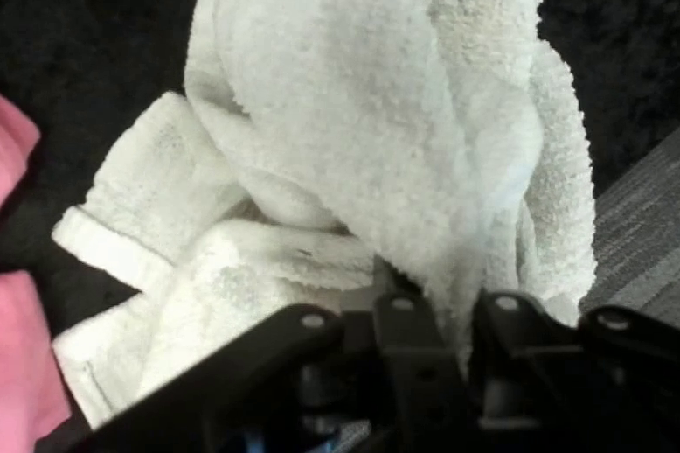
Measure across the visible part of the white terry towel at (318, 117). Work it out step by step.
True size ≈ 15.5 cm
Edges: (105, 164), (565, 64)
Apparent size = √((565 - 105)² + (164 - 64)²) = 471 px
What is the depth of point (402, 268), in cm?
14.4
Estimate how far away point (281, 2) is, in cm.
15.7
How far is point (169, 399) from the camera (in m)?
0.098
